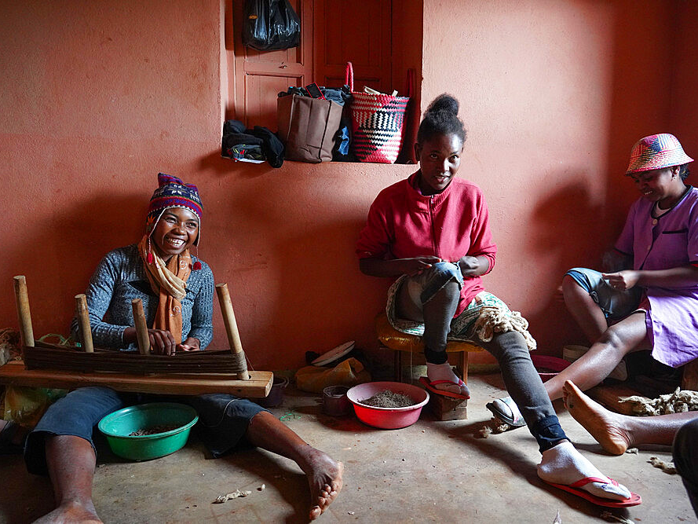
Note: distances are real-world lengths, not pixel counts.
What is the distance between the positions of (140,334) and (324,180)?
1.42m

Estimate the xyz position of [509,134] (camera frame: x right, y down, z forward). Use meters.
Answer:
(1.00, -0.80, 3.09)

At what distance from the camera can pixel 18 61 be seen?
2602 mm

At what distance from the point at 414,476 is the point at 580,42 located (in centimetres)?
280

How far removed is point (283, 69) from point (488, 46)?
128 cm

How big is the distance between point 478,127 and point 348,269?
1.19 m

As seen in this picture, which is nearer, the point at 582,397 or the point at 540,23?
the point at 582,397

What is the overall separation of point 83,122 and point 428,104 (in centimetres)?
193

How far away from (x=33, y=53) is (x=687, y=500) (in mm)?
3542

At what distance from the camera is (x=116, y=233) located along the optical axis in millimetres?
2762

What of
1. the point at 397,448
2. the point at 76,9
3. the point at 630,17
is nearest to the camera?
the point at 397,448

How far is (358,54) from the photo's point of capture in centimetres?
328

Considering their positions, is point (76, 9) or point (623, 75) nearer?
point (76, 9)

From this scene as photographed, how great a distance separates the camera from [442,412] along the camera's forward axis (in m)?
2.44

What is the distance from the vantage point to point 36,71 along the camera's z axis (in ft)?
8.60

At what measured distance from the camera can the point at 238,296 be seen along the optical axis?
292 centimetres

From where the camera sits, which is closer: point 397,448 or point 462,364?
point 397,448

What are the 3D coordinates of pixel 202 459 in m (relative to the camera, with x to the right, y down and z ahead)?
(-0.60, 0.81, 2.06)

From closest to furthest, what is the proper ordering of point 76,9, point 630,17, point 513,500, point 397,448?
point 513,500 < point 397,448 < point 76,9 < point 630,17

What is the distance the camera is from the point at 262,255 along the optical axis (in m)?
2.92

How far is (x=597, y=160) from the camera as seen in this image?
3.21m

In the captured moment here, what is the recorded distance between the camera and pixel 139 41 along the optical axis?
2709mm

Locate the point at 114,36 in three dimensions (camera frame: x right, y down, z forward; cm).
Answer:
(-126, -121, 268)
